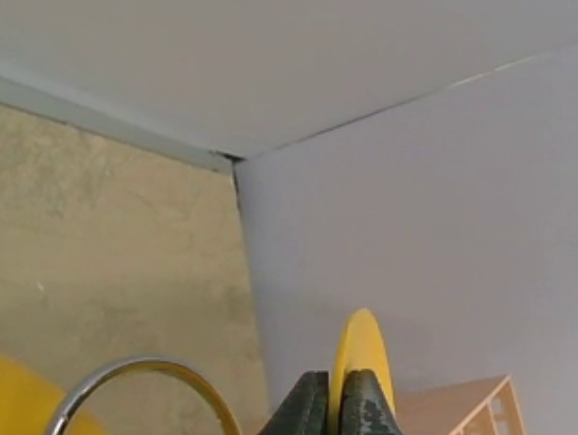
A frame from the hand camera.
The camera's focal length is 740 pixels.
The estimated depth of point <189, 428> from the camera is 68.2 cm.
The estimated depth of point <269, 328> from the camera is 86.9 cm.
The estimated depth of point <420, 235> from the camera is 79.0 cm.
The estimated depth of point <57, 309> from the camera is 59.1 cm.
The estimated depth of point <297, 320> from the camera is 85.2 cm.
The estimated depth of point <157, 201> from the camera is 73.6 cm.
